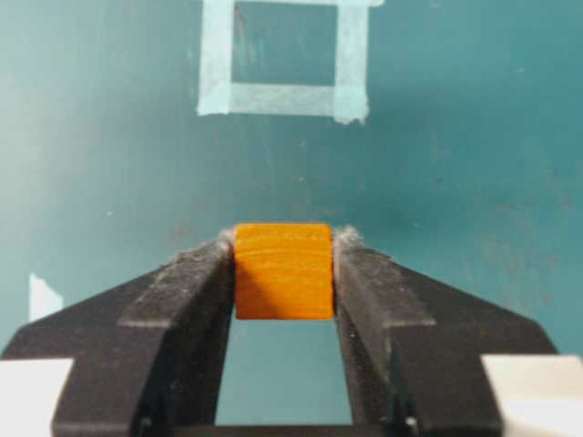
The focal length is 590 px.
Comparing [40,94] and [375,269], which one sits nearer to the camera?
[375,269]

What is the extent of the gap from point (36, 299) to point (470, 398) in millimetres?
179

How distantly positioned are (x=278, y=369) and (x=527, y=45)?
159mm

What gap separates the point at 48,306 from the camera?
0.707 feet

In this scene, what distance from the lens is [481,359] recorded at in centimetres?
8.6

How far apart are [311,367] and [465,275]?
0.221 feet

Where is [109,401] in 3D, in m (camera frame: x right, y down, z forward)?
(-0.023, 0.023, 0.077)

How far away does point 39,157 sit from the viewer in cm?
22.1

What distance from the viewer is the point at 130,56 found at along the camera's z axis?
22.7cm

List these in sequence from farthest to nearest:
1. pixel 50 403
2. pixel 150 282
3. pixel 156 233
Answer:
pixel 156 233
pixel 150 282
pixel 50 403

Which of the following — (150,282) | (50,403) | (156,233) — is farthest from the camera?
(156,233)

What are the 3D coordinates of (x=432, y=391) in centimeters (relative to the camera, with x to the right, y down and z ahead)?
(1.9, 2.2, 8.0)

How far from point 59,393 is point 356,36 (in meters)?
0.189

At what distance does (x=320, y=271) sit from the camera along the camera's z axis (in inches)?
5.84

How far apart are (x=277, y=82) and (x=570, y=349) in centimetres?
15.1

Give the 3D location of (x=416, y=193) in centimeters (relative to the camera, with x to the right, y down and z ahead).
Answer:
(4.9, -1.3, 22.7)

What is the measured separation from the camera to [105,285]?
0.218 m

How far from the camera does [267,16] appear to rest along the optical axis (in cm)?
23.0

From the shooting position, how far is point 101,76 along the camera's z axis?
0.740ft

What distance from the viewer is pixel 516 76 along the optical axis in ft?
0.764

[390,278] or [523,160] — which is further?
[523,160]

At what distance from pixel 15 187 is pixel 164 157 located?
5.6 centimetres
